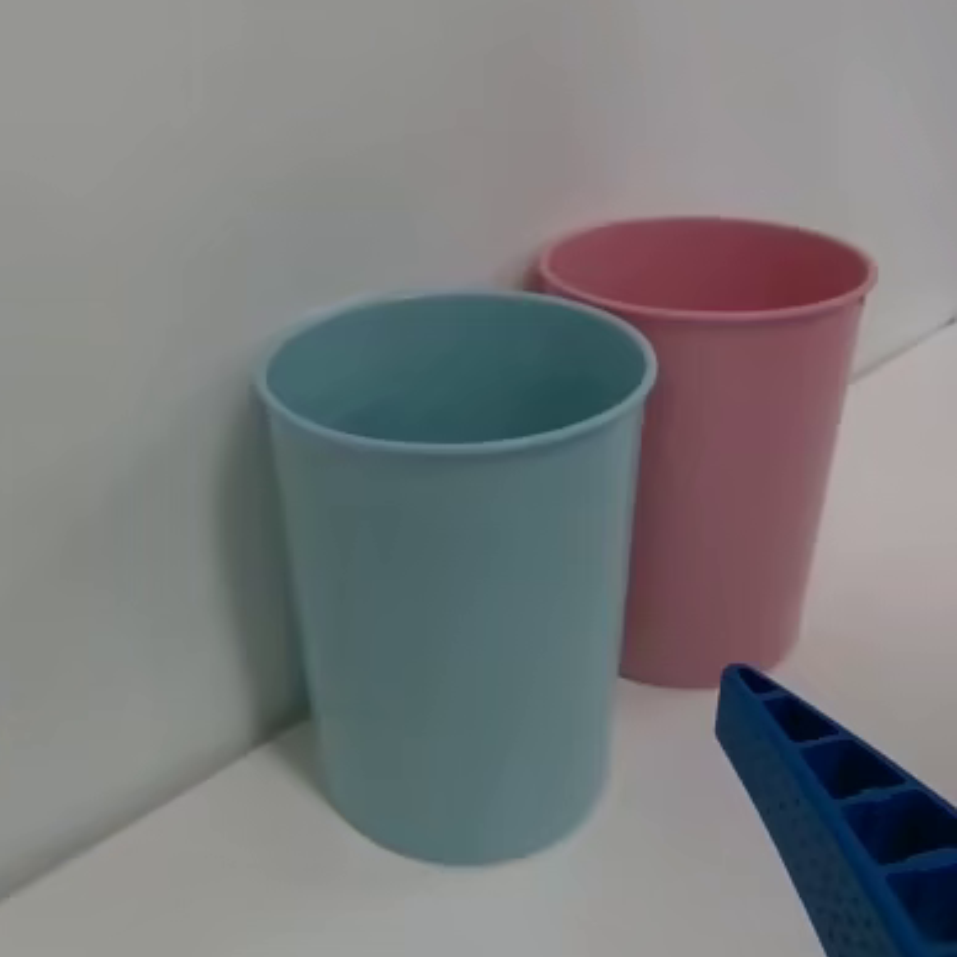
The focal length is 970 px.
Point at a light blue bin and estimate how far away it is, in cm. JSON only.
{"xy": [457, 519], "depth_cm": 35.7}
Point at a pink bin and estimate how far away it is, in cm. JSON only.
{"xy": [753, 351], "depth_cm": 44.1}
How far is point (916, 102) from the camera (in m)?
0.760
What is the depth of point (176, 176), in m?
0.402
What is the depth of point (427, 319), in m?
0.485
